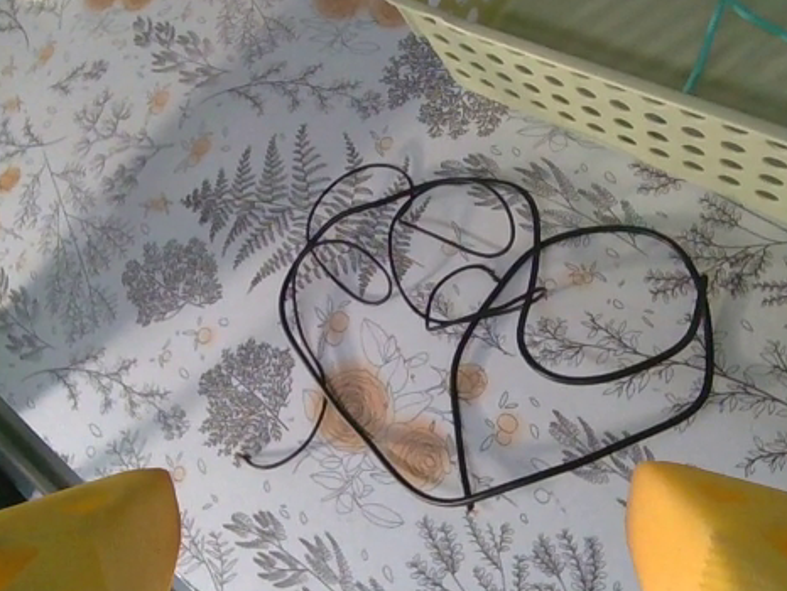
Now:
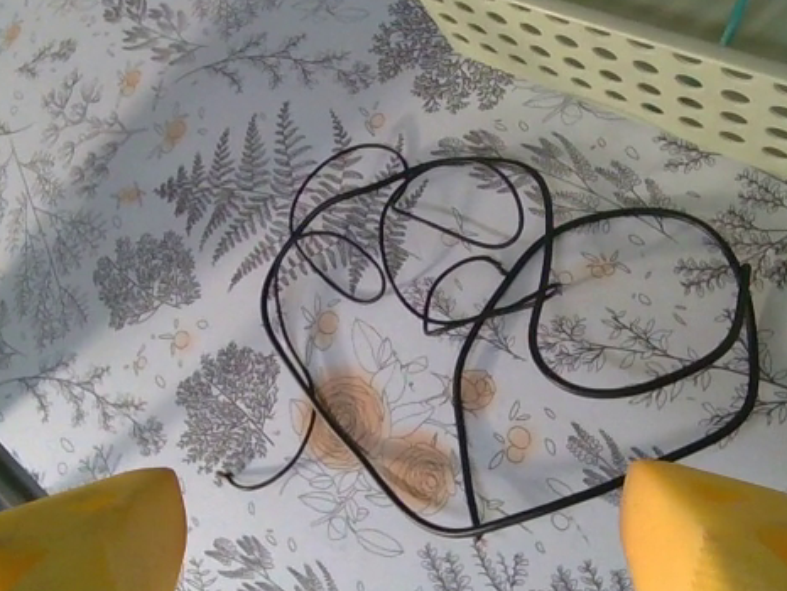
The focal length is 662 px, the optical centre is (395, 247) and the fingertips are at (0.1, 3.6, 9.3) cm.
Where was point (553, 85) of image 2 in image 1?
[542, 116]
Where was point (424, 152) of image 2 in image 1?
[428, 172]
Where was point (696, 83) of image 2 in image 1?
[661, 120]
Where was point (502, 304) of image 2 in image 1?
[495, 305]
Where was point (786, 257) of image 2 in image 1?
[739, 270]
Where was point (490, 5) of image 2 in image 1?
[490, 49]
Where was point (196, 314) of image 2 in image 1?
[218, 313]
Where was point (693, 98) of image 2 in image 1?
[659, 132]
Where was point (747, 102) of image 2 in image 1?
[703, 137]
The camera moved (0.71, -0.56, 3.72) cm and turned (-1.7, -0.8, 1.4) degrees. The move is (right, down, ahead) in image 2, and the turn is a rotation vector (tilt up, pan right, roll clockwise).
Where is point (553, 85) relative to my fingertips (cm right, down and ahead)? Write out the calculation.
Match in image 1: (542, 116)
Lens distortion: small
With the camera's turn undone = (542, 116) rotated by (1.7, 0.8, -1.4) degrees = (549, 91)
Parallax in y = 91 − 85 = 6 px, too small to triangulate
Depth ≈ 27.7 cm
Right of the camera = (x − centre x) × depth ÷ focal length = (553 − 395) × 27.7 ÷ 662 = 6.6 cm
Down from the camera = (y − centre y) × depth ÷ focal length = (85 − 247) × 27.7 ÷ 662 = -6.8 cm
Offset = (right, down, depth) − fingertips = (6.6, -6.8, 27.7) − (0.1, 3.6, 9.3) = (6.5, -10.4, 18.4) cm
Between the fingers? no
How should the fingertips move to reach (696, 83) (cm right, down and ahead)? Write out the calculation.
Match in image 1: (661, 120)
Lens distortion: small
With the camera's turn undone = (661, 120) rotated by (1.7, 0.8, -1.4) degrees = (670, 92)
Parallax in x = 670 − 696 = -26 px
Pixels from centre = 670 − 395 = 275 px
Depth = (focal length × move right − pixels from centre × move ahead) ÷ parallax = (662 × 0.71 − 275 × 3.72) ÷ (-26) = (470.02 − 1023) ÷ (-26) = -552.98 ÷ (-26) = 21.3 cm
Right of the camera ≈ 9.8 cm
Down from the camera ≈ -5.3 cm
Offset = (right, down, depth) − fingertips = (9.8, -5.3, 21.3) − (0.1, 3.6, 9.3) = (9.7, -8.9, 12.0) cm
Between the fingers? no
